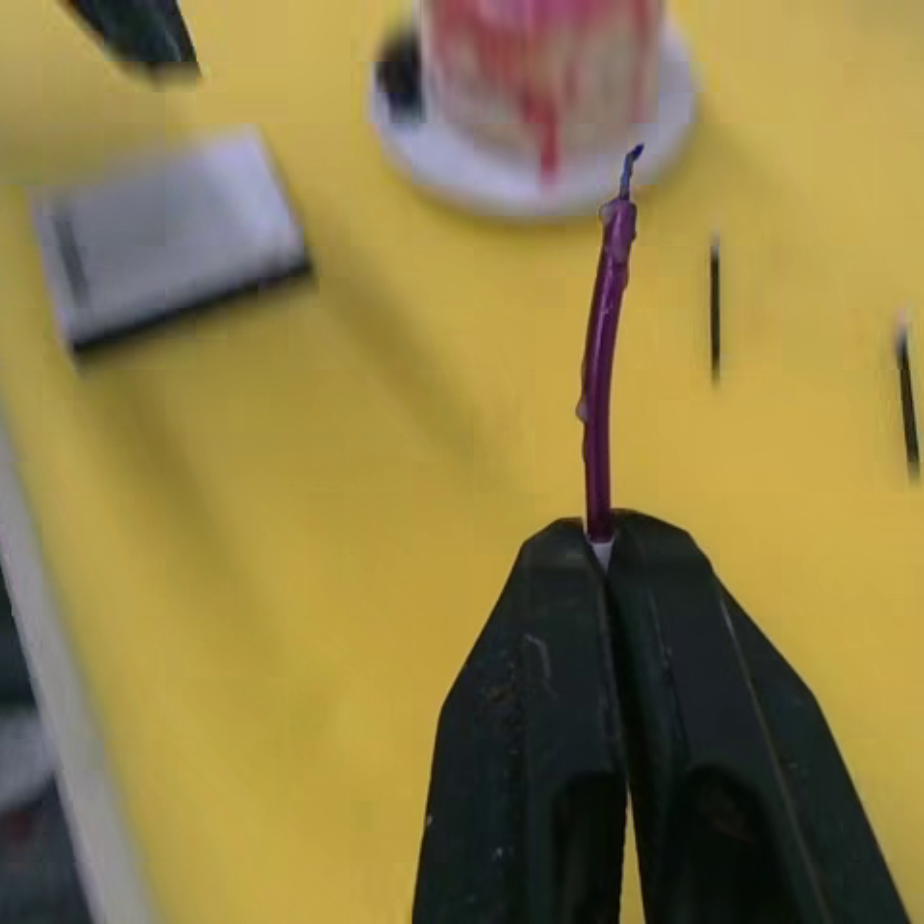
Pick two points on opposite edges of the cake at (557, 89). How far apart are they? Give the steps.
True size: about 7.7 cm
Edge pixels: (426, 89), (657, 89)
Size in the image = 657 - 426 = 231 px
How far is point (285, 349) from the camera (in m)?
0.252
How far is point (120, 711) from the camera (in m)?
0.207
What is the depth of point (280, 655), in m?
0.211
